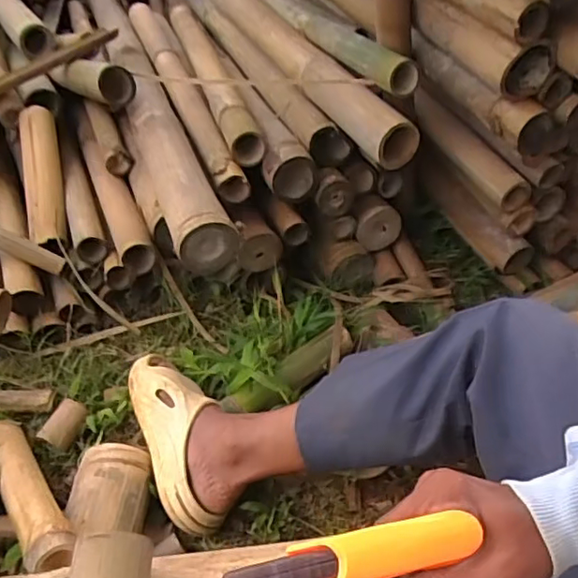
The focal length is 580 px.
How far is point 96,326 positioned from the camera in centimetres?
96.1

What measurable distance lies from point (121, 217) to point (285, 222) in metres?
0.30

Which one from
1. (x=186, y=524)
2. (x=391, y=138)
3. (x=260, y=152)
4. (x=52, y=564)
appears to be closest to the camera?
(x=52, y=564)

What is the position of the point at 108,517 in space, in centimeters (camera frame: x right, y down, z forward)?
(-19.8, 25.2, 63.2)

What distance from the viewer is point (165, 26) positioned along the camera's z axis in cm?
143.1

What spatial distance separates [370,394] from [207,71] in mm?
873

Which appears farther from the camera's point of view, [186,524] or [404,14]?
[404,14]

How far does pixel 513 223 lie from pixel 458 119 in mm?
190

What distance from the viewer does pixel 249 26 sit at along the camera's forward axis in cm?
123.2

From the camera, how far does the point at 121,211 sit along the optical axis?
1060 mm

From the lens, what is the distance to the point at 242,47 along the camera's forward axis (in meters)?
1.27

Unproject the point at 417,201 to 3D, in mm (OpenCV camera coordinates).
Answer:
(247, -164, 1122)

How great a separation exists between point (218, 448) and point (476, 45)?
2.025 ft

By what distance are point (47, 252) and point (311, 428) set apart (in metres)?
0.55

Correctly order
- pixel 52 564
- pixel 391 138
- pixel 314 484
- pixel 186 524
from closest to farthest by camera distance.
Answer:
pixel 52 564
pixel 186 524
pixel 314 484
pixel 391 138

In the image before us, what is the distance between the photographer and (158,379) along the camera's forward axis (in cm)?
77.7

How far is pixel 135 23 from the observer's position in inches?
56.20

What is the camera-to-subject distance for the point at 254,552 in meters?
0.54

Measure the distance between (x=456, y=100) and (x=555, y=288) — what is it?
0.33 metres

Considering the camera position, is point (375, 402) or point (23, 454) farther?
point (23, 454)

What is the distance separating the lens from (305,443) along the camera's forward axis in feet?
2.12

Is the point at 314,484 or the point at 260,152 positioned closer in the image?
the point at 314,484

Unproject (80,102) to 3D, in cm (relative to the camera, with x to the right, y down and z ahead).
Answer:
(-42.4, -37.6, 126.1)
